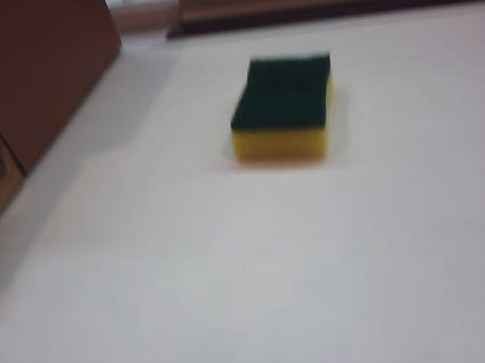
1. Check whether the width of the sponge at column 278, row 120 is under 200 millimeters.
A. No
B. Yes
B.
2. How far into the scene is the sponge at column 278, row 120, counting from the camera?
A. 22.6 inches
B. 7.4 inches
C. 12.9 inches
C.
